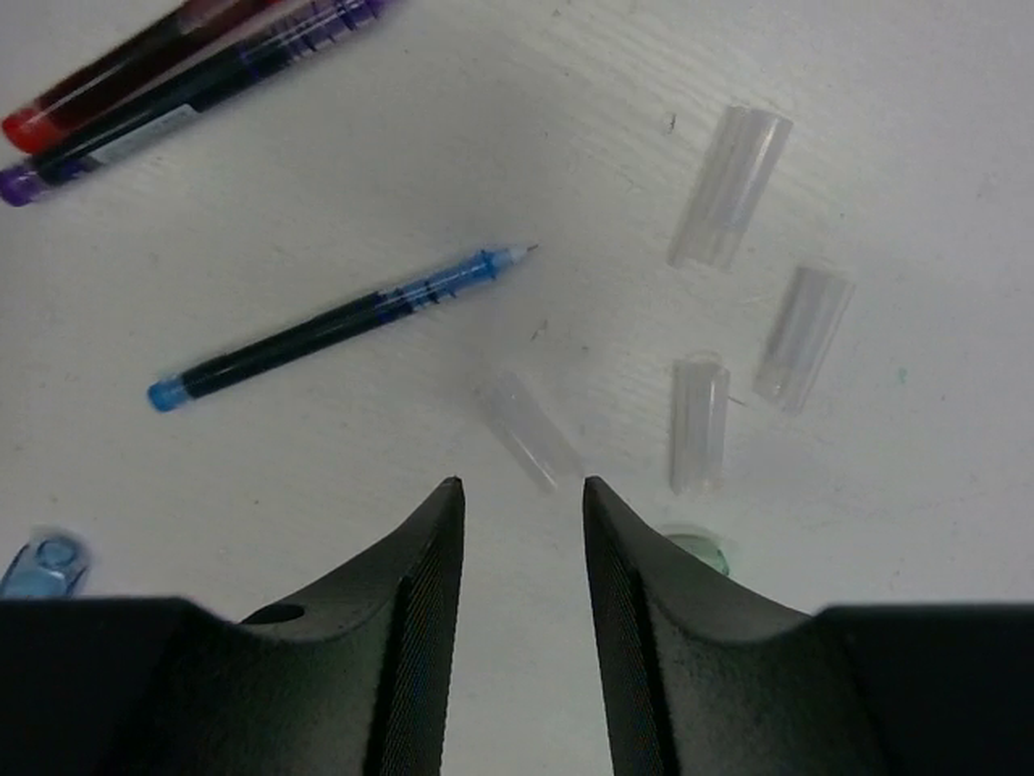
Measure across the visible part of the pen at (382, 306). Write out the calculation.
Actual span ~ 12.7 cm
Edges: (149, 400), (535, 246)
Span in pixels = sqrt((535 - 149)**2 + (400 - 246)**2) = 416 px
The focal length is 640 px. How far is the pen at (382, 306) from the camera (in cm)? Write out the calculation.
Depth = focal length * actual span / span in pixels = 640 * 12.7 / 416 = 19.5 cm
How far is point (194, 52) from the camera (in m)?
0.154
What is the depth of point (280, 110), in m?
0.163
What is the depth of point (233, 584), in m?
0.226
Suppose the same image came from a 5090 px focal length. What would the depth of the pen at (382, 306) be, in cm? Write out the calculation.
Depth = focal length * actual span / span in pixels = 5090 * 12.7 / 416 = 155.4 cm
